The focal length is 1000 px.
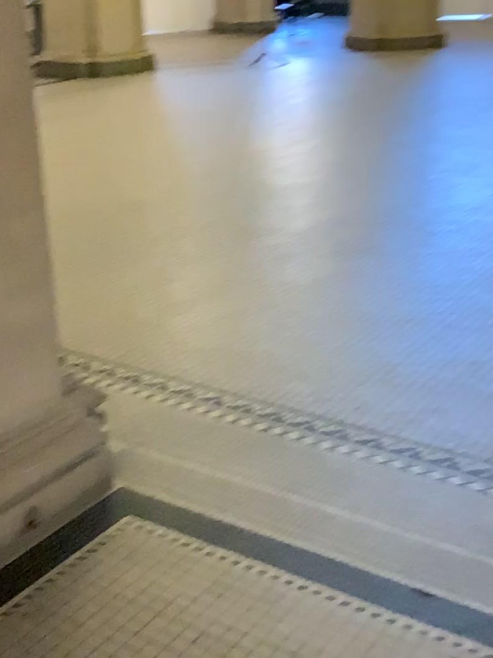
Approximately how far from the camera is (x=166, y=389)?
370 centimetres

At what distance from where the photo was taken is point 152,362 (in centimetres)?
393

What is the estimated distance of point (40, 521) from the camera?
2.76m

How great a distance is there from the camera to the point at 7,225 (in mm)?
2644

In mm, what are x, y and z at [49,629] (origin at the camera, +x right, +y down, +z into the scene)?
(-474, 723, 2410)

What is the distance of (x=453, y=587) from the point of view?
100 inches

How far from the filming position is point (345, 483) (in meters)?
3.06

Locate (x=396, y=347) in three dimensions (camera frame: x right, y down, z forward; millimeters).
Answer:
(606, 75, 4032)

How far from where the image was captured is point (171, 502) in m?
2.98

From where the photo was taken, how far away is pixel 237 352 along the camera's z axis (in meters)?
4.01

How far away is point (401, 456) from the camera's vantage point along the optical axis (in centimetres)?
322

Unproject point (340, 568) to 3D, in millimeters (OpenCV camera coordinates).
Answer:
(247, 628, 2640)
